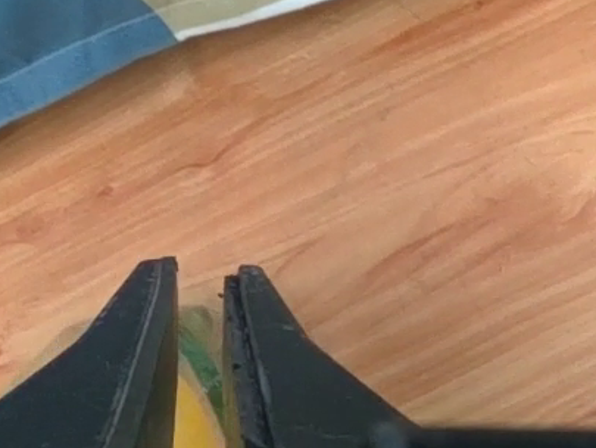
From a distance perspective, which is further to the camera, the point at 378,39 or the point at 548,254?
the point at 378,39

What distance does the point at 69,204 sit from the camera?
499 mm

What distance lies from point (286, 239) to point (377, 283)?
1.93 inches

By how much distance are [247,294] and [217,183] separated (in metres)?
0.343

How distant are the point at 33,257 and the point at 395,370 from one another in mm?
205

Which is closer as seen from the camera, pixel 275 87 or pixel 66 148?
pixel 275 87

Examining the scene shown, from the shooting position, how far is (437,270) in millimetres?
425

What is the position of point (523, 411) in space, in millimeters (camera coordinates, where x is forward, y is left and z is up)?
(403, -91, -76)

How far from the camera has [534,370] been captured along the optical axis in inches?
15.90

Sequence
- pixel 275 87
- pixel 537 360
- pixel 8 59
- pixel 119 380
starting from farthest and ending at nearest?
1. pixel 275 87
2. pixel 8 59
3. pixel 537 360
4. pixel 119 380

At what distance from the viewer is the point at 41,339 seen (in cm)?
49.0

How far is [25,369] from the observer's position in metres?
0.490

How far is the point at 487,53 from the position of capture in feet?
1.424

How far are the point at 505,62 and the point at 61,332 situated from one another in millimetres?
256

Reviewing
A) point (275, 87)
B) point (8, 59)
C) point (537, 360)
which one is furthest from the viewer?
point (275, 87)

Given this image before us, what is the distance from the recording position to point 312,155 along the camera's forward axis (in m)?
0.455

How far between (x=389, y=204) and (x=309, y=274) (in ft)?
0.160

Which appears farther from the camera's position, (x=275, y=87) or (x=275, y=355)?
(x=275, y=87)

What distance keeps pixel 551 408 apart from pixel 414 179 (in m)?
0.113

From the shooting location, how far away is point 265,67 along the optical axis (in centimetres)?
47.2

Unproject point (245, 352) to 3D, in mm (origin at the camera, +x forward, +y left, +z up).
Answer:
(107, 6, -14)

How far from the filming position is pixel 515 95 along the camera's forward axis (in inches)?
16.80

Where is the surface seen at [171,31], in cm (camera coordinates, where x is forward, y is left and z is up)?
(42.8, 5.8, 8.8)
